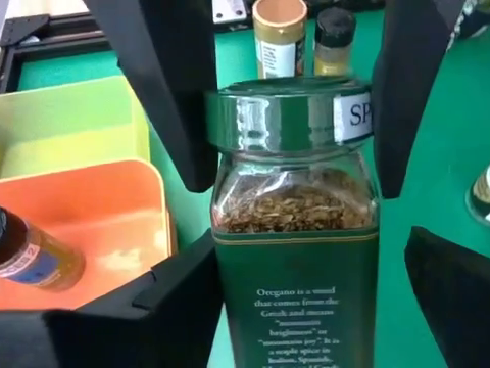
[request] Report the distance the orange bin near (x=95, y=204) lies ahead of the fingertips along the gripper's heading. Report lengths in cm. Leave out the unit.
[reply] 21.0
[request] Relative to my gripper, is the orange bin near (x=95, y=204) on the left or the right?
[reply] left
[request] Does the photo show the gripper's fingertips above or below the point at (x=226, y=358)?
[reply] Above.
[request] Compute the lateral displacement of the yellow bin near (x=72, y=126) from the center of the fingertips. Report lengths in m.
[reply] 0.269 to the left
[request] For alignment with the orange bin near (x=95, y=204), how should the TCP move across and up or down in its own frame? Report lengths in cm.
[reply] 20.4 to the left, then 7.5 down
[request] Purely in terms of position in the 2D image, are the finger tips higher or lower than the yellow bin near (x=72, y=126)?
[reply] Lower.
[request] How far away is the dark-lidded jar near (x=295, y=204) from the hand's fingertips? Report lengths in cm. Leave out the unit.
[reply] 3.7
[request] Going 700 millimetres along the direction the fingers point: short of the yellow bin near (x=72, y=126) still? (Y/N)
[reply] N.
